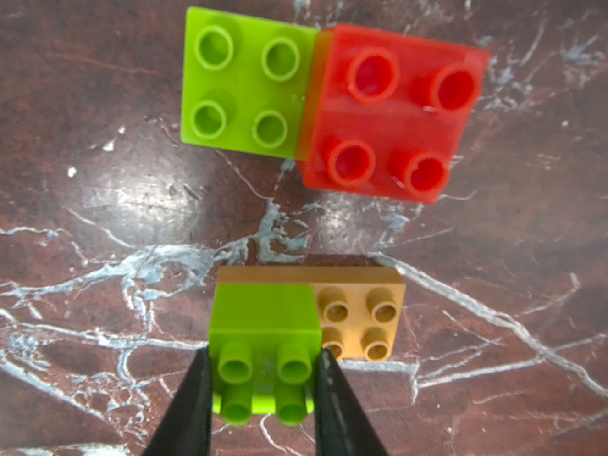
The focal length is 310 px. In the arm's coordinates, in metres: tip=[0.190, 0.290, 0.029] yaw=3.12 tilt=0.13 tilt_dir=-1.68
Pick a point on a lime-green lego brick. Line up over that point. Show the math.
Lime-green lego brick: at (264, 312)
Where the gripper would land: (263, 364)
Offset right in the picture ~ 0.001 m
Offset up in the picture ~ 0.017 m
Picture right, in the arm's axes = (cos(yaw), sin(yaw)) = (cos(3.12), sin(3.12)) = (-1.000, 0.022)
Picture up, in the arm's axes = (-sin(yaw), cos(yaw)) = (-0.022, -1.000)
Move = offset right * picture right + offset up * picture up = 0.001 * (-1.000, 0.022) + 0.017 * (-0.022, -1.000) = (-0.001, -0.017) m
New position = tip + move = (0.190, 0.290) + (-0.001, -0.017) = (0.189, 0.273) m
Distance to move = sqrt((-0.001)**2 + (-0.017)**2) = 0.017 m
Lined up to begin with (within 0.02 m)? 0.017 < 0.02, so yes
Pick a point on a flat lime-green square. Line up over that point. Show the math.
Flat lime-green square: at (245, 80)
Where the gripper would land: (263, 364)
Offset right in the picture ~ -0.005 m
Offset up in the picture ~ 0.077 m
Picture right, in the arm's axes = (cos(yaw), sin(yaw)) = (cos(3.12), sin(3.12)) = (-1.000, 0.022)
Picture up, in the arm's axes = (-sin(yaw), cos(yaw)) = (-0.022, -1.000)
Move = offset right * picture right + offset up * picture up = -0.005 * (-1.000, 0.022) + 0.077 * (-0.022, -1.000) = (0.003, -0.077) m
New position = tip + move = (0.190, 0.290) + (0.003, -0.077) = (0.193, 0.213) m
Distance to move = sqrt(0.003**2 + (-0.077)**2) = 0.077 m
Lined up to begin with (within 0.02 m)? 0.077 >= 0.02, so no
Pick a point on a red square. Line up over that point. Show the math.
Red square: at (396, 107)
Where the gripper would land: (263, 364)
Offset right in the picture ~ 0.027 m
Offset up in the picture ~ 0.073 m
Picture right, in the arm's axes = (cos(yaw), sin(yaw)) = (cos(3.12), sin(3.12)) = (-1.000, 0.022)
Picture up, in the arm's axes = (-sin(yaw), cos(yaw)) = (-0.022, -1.000)
Move = offset right * picture right + offset up * picture up = 0.027 * (-1.000, 0.022) + 0.073 * (-0.022, -1.000) = (-0.029, -0.072) m
New position = tip + move = (0.190, 0.290) + (-0.029, -0.072) = (0.161, 0.218) m
Distance to move = sqrt((-0.029)**2 + (-0.072)**2) = 0.078 m
Lined up to begin with (within 0.02 m)? 0.078 >= 0.02, so no
